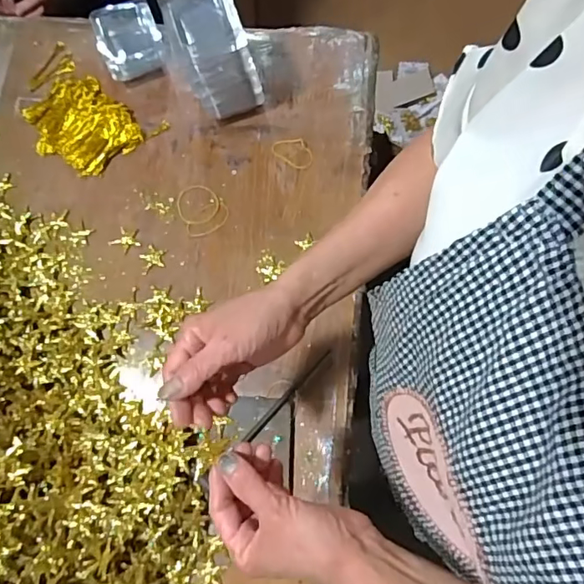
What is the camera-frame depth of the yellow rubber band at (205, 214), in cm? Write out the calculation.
Edges: (187, 187), (214, 232)
Actual size across the view ≈ 6.7 cm
Apparent size = sqrt((214 - 187)^2 + (232 - 187)^2) = 52 px
Focal length ≈ 520 px
Depth = focal length * actual size / apparent size = 520 * 6.7 / 52 = 67.0 cm
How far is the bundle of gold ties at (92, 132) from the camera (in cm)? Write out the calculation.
Edges: (56, 79), (125, 154)
Actual size across the view ≈ 13.8 cm
Apparent size = sqrt((125 - 56)^2 + (154 - 79)^2) = 102 px
Depth = focal length * actual size / apparent size = 520 * 13.8 / 102 = 70.4 cm
